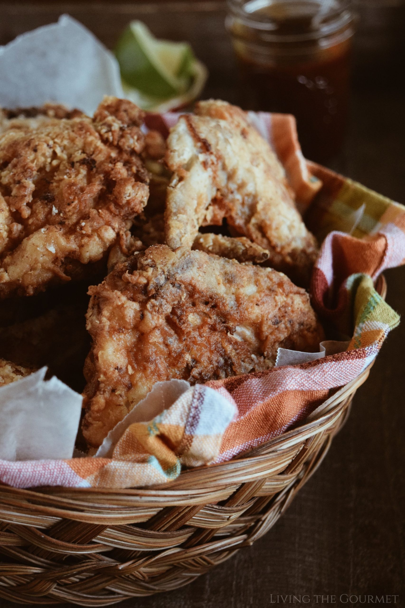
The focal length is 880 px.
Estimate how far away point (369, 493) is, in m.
0.334
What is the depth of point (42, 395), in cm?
27.1
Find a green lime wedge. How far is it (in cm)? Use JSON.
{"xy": [173, 100], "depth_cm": 49.7}
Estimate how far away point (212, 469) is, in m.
0.271
